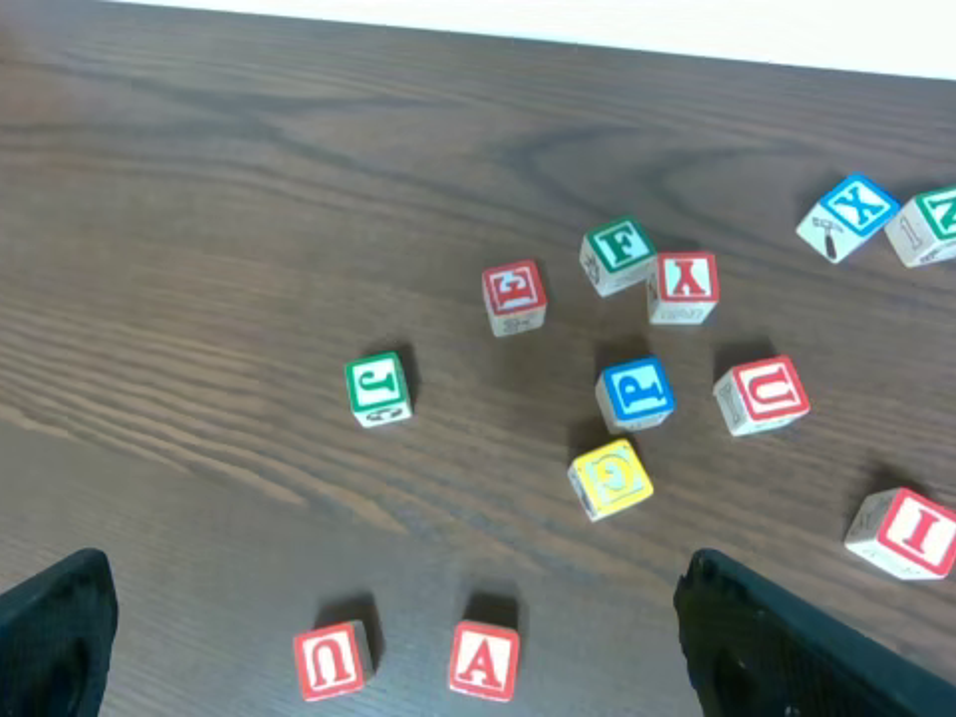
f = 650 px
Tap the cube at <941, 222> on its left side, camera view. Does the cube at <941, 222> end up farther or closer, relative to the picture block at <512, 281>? farther
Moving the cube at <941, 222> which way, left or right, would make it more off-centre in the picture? right
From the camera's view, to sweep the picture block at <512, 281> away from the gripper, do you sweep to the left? no
